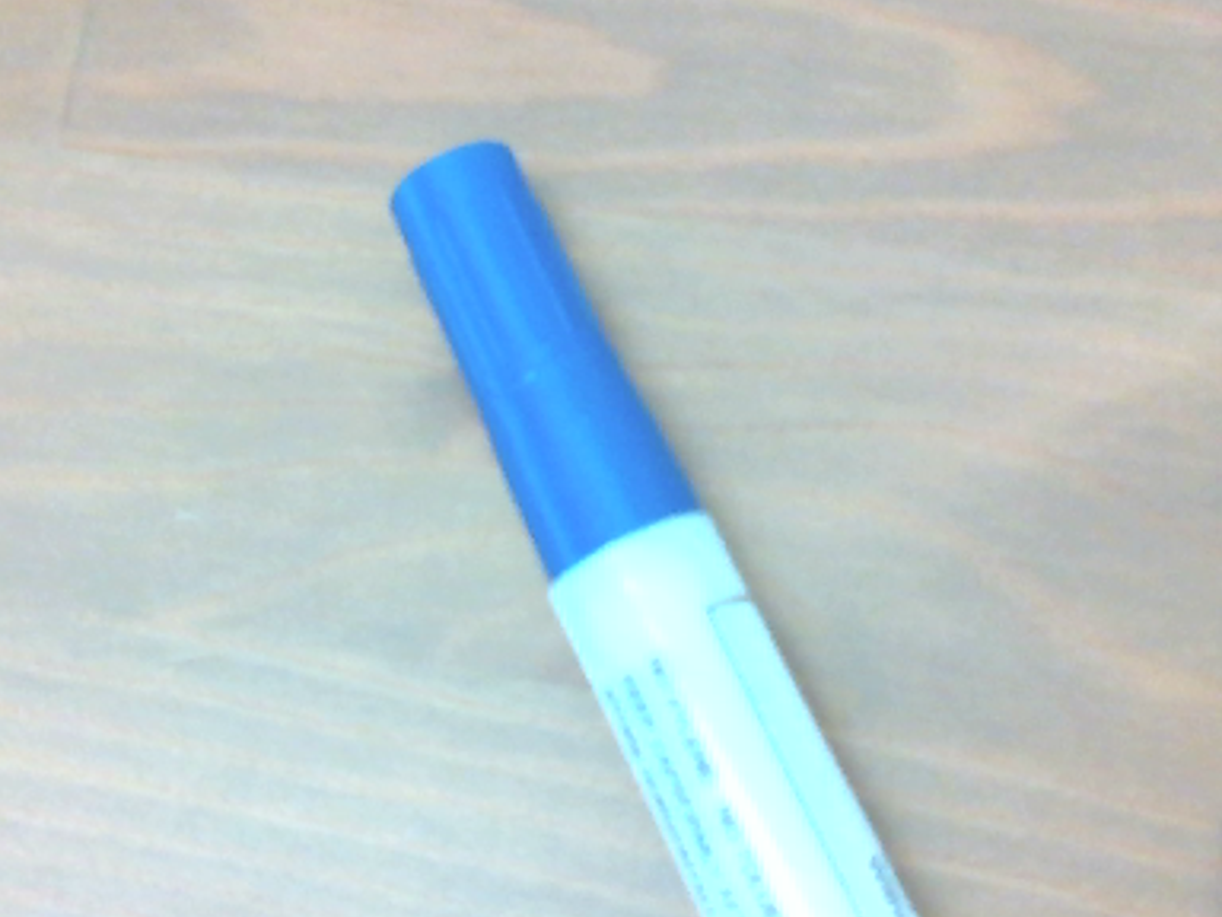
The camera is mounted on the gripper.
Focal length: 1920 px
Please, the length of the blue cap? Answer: 1.5 in
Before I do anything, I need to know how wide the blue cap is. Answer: 0.5 in
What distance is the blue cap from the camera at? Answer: 6.6 in
